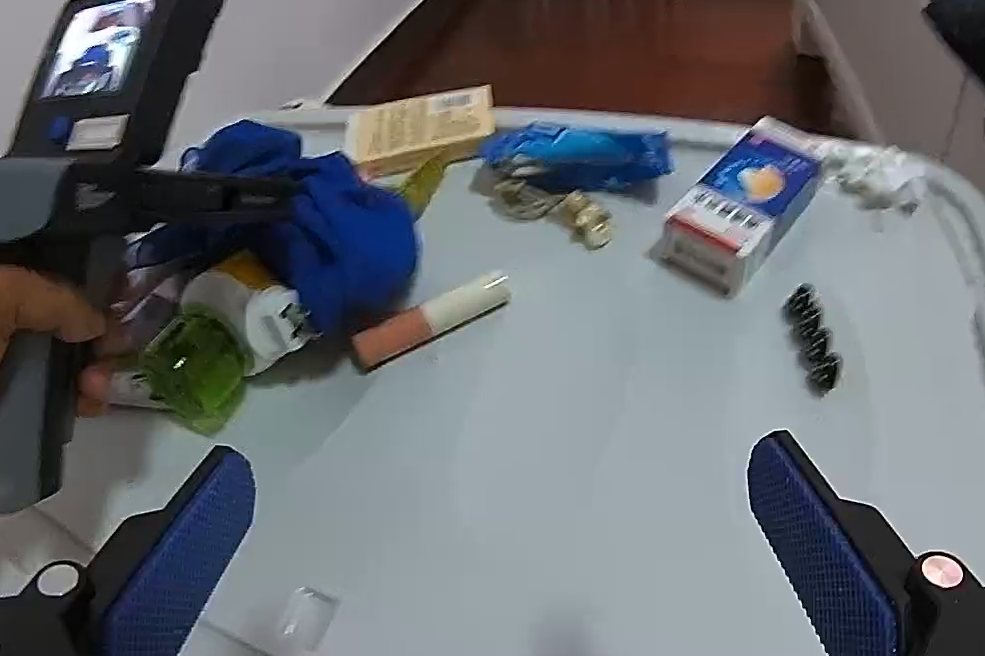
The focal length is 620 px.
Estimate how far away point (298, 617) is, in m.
0.206
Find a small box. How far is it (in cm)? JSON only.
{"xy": [721, 230], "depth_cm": 29.2}
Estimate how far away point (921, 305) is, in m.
0.273
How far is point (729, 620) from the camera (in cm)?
18.7
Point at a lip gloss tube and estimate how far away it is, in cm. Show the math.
Location: (486, 293)
Edge pixels: (356, 354), (508, 282)
Apparent size = √((508 - 356)² + (354 - 282)²) = 168 px
Actual size ≈ 8.4 cm
Depth = focal length × actual size / apparent size = 620 × 8.4 / 168 = 31.0 cm
